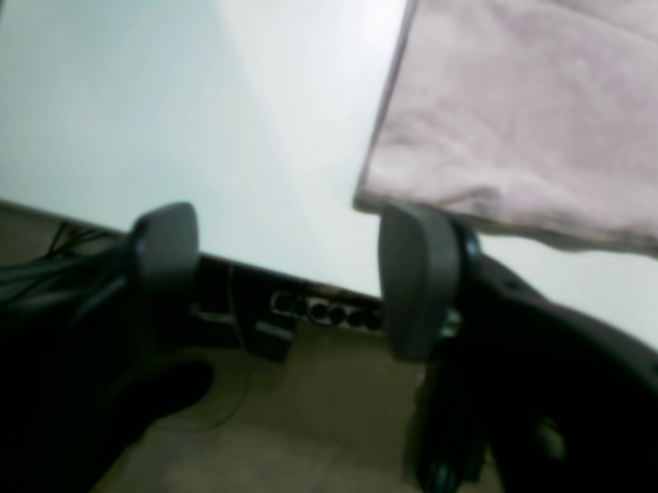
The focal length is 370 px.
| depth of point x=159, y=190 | 16 cm |
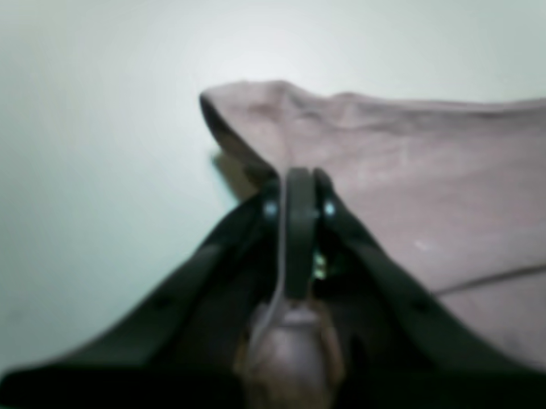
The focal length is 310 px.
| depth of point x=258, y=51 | 14 cm |
